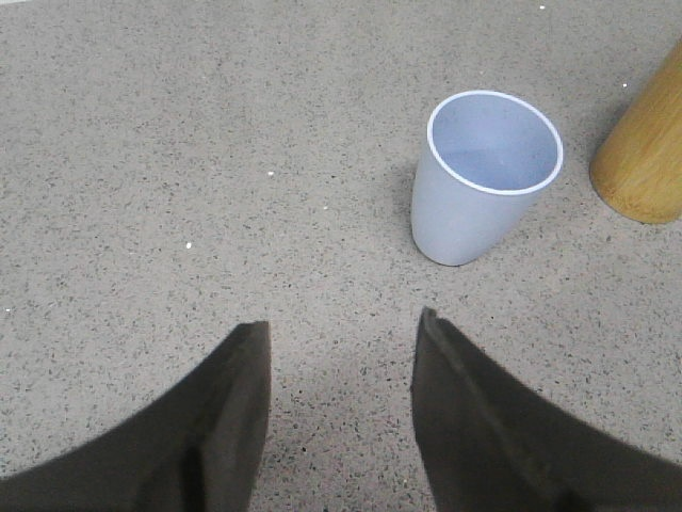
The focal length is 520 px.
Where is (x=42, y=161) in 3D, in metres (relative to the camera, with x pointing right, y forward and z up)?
(-0.224, 0.393, 0.053)

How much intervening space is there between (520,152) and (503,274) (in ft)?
0.303

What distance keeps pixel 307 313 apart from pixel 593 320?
196 millimetres

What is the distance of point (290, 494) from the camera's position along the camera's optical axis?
289 mm

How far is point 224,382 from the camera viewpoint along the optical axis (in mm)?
87

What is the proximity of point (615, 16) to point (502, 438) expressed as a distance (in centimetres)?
61.2

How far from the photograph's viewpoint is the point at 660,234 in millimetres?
407

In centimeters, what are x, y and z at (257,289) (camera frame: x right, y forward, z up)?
(-5.7, 35.2, -3.9)

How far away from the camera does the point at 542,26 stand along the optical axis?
1.767ft

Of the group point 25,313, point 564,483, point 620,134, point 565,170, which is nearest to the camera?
point 564,483

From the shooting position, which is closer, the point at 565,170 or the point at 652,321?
the point at 652,321

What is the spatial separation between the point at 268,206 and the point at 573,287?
0.228 metres

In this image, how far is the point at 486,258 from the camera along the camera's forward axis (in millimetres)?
381

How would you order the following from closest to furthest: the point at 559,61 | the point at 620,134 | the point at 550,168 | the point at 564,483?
the point at 564,483
the point at 550,168
the point at 620,134
the point at 559,61

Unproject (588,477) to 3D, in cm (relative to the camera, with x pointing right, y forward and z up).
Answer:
(2.9, 6.1, -2.8)

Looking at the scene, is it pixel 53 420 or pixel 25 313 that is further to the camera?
pixel 25 313

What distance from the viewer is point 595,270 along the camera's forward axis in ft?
1.258

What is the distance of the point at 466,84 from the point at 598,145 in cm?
12.6

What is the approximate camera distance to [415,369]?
117 millimetres

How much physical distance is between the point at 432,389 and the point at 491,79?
17.29 inches

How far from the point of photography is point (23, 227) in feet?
1.187

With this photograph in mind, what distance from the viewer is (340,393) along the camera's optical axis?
32.0 cm

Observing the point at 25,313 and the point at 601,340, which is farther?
the point at 601,340
